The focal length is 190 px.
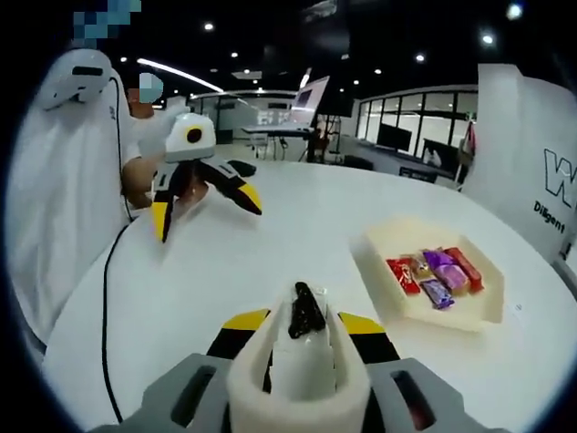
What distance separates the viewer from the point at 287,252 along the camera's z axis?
216 millimetres

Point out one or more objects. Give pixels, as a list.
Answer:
- shallow beige tray (380, 244)

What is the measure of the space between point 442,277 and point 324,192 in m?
0.300

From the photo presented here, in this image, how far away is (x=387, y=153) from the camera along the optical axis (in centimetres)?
223.6

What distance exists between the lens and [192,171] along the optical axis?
0.272 meters

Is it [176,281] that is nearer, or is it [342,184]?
[176,281]

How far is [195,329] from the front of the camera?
117 millimetres

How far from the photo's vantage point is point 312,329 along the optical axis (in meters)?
0.128

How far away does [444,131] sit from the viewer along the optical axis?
103.73 inches

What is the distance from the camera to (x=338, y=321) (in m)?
0.085

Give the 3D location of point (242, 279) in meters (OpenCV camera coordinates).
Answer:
(-0.044, 0.059, 0.173)

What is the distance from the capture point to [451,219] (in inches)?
14.25

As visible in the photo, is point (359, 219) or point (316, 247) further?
point (359, 219)

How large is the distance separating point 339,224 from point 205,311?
0.223m

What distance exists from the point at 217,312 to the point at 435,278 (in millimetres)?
229

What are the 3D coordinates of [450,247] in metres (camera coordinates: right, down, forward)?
(0.255, 0.046, 0.221)

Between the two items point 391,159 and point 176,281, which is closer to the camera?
point 176,281

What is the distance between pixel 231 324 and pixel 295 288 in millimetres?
91
